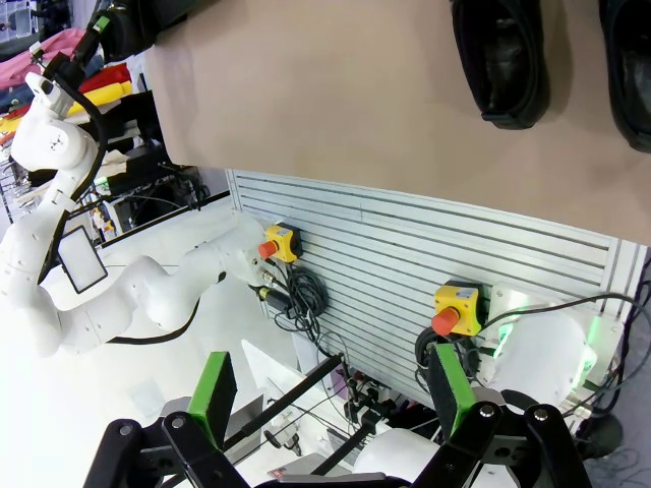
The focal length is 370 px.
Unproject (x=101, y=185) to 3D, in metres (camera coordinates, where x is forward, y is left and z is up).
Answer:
(2.774, 1.969, 0.573)

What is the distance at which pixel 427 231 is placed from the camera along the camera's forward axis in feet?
2.138

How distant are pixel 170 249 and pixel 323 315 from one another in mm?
593

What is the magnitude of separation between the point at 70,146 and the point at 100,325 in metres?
0.424

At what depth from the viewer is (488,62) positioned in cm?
29.5

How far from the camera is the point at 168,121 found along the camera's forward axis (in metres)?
0.906

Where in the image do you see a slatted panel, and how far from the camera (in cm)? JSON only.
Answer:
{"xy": [388, 245], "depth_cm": 73.7}

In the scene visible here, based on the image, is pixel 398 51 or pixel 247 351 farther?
pixel 247 351

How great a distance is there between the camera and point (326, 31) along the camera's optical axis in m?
0.444

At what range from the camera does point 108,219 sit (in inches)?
121.82

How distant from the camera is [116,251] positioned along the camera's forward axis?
3.528ft

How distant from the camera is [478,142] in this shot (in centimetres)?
37.8

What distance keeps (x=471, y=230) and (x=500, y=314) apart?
0.153 m

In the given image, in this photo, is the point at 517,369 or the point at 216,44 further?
the point at 216,44

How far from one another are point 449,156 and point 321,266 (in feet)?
1.868

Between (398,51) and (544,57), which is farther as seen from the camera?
(398,51)

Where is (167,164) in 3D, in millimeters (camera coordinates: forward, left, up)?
(3115, 1465, 799)

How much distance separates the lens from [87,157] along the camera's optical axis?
2.125 ft
